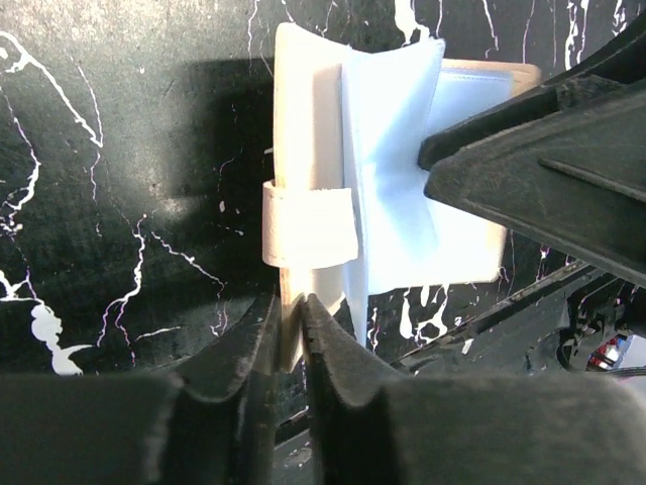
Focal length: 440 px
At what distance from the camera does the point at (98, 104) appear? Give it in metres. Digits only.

0.127

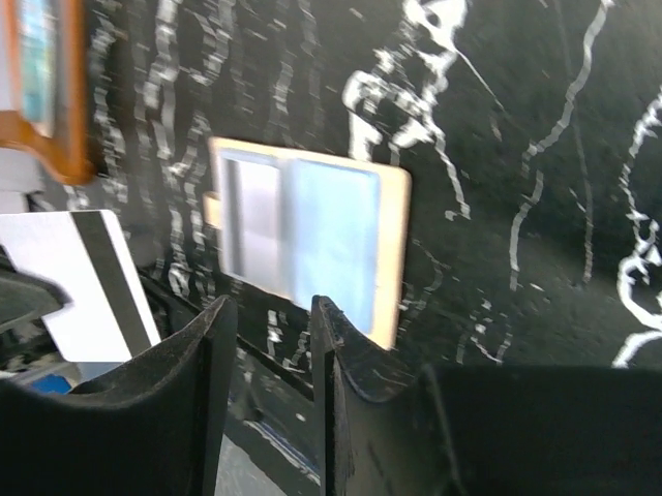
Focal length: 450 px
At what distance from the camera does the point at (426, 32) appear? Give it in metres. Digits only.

0.204

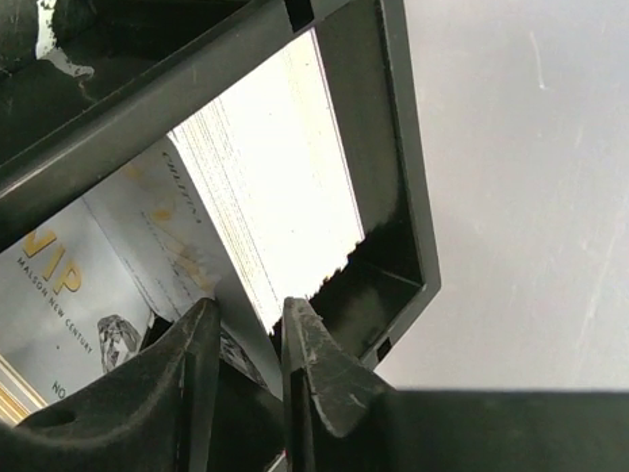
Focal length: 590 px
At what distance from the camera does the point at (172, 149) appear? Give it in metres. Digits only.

0.126

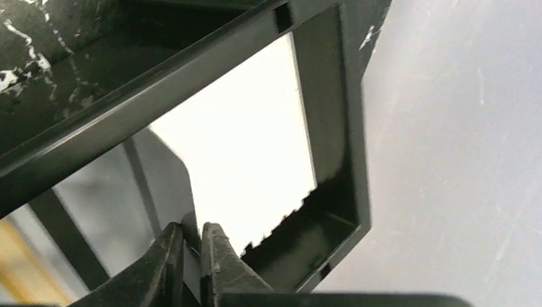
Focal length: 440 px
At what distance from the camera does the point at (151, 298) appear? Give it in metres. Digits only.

0.076

